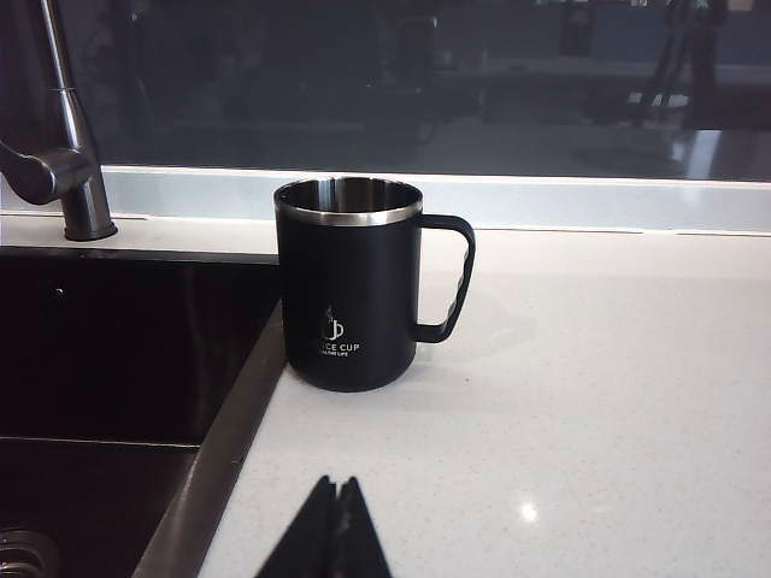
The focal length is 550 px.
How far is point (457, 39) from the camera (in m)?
0.543
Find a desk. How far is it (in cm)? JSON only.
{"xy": [578, 399], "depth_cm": 32.6}
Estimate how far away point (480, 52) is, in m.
0.548
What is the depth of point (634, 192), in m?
0.590
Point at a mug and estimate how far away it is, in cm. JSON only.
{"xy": [351, 295], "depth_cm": 27.6}
